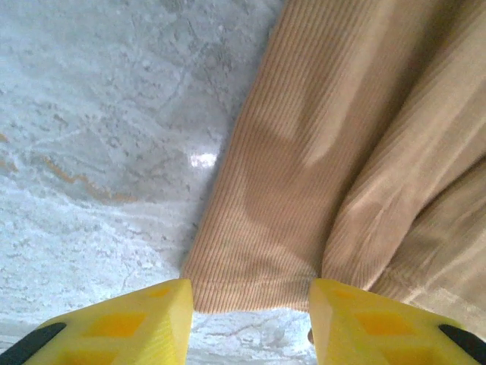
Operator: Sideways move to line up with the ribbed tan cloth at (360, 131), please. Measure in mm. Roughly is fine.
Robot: right by 38 mm
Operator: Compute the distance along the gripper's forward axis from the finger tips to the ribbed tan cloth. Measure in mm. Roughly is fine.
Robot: roughly 32 mm
